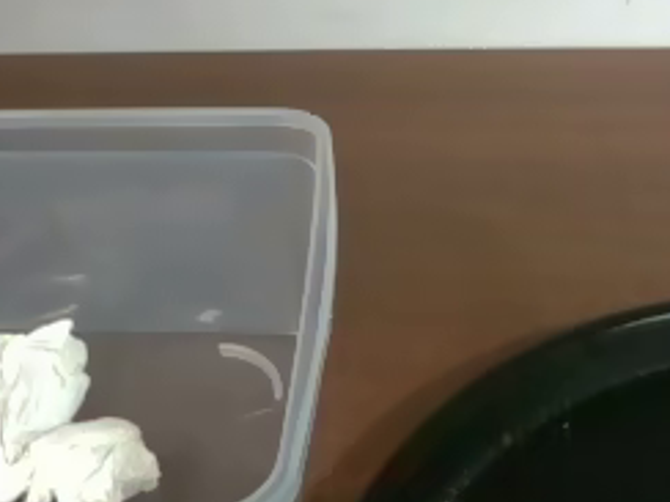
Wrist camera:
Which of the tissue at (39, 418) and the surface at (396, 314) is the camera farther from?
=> the surface at (396, 314)
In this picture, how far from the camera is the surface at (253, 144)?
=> 0.321 m
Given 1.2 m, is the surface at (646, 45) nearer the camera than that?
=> yes
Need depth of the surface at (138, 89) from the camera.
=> 0.581 m
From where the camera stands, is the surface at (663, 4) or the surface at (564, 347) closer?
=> the surface at (564, 347)
